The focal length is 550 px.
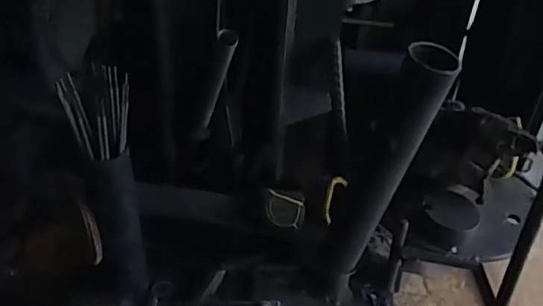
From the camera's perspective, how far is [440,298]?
1.700 metres

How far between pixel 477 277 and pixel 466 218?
1.175 meters

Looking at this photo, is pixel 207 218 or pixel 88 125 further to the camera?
pixel 207 218

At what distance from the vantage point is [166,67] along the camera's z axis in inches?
29.41

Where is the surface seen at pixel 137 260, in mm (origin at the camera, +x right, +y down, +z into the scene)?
(-157, 126, 648)

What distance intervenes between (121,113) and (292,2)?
34.8 cm

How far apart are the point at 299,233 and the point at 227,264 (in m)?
0.102

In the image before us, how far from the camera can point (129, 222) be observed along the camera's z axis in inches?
24.02

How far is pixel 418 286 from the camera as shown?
1.735 metres

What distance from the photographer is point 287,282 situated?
70.5 cm

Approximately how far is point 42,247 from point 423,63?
1.679ft

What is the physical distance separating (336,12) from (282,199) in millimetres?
286

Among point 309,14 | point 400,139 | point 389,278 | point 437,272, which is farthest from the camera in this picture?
point 437,272

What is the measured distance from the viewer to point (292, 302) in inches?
27.27

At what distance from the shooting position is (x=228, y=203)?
750 millimetres

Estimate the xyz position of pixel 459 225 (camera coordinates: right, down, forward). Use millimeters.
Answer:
(230, 89, 677)

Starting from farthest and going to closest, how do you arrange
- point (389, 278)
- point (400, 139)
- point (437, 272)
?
1. point (437, 272)
2. point (389, 278)
3. point (400, 139)

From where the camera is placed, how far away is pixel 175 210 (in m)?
0.724

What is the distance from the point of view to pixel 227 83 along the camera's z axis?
774mm

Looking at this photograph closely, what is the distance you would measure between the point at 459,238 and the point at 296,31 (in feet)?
1.223

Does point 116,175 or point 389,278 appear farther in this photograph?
point 389,278

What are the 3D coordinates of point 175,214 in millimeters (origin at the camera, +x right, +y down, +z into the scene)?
(-125, 80, 723)

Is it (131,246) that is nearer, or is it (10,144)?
(131,246)
